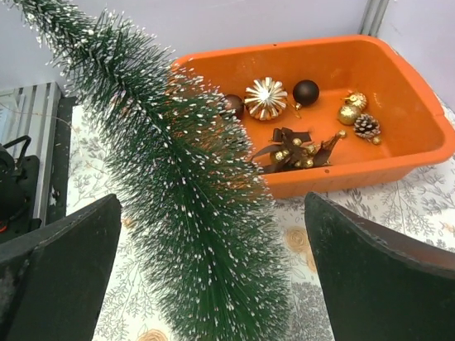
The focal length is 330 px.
Ignoring how they appear in the image, which is bigger: the gold glitter ball near [265, 98] or the pine cone?
=> gold glitter ball
For a robot that picked up the gold glitter ball near [265, 98], which way would it carry it to reach the pine cone, left or right in the frame?
=> right
Would getting the tree to the dark ball near [306, 90] involve moving it closer to the camera or farther from the camera?
=> farther
